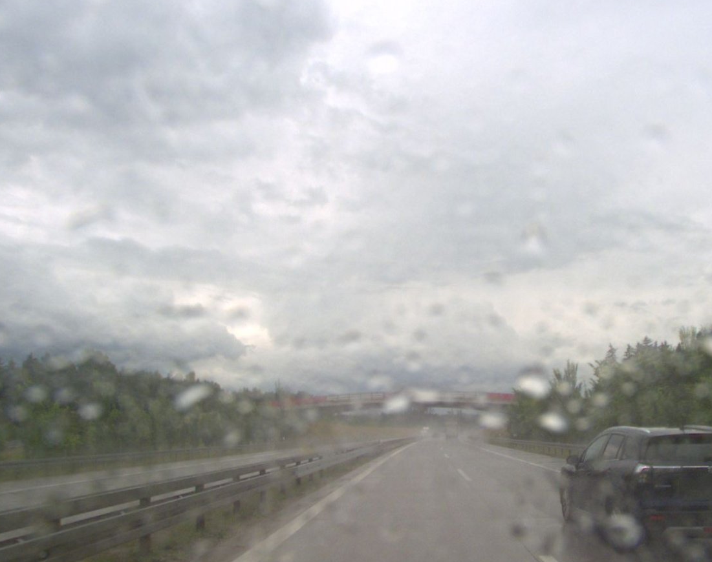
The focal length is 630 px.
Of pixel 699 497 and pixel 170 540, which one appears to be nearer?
pixel 699 497

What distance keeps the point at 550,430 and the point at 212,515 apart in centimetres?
4494

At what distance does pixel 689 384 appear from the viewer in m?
25.4

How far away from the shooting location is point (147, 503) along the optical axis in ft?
25.1

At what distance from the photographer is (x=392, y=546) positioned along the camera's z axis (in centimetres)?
755

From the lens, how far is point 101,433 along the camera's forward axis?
37968mm

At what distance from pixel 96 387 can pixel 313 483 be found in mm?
24277

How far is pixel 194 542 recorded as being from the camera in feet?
28.0

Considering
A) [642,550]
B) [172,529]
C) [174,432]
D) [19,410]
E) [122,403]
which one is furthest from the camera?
[174,432]

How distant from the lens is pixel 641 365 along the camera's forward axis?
104 ft

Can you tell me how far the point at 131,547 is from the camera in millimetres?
8586

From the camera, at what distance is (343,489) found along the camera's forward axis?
1609 centimetres

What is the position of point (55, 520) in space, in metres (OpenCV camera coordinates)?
(-2.52, 1.99, 5.19)

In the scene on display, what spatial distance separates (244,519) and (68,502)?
573 centimetres

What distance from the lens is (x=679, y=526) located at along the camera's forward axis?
5.11 metres

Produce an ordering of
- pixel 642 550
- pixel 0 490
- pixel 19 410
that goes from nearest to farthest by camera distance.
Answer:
pixel 0 490 < pixel 642 550 < pixel 19 410

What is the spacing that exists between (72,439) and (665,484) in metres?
35.1

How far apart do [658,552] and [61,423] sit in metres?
34.2

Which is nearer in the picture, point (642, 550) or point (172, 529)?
point (642, 550)

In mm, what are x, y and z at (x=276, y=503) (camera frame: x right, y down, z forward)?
(-1730, 4749, 13088)

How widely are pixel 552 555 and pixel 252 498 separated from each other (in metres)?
9.36

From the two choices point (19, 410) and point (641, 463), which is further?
point (19, 410)

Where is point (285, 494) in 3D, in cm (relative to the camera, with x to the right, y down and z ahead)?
(-175, 520, 1497)
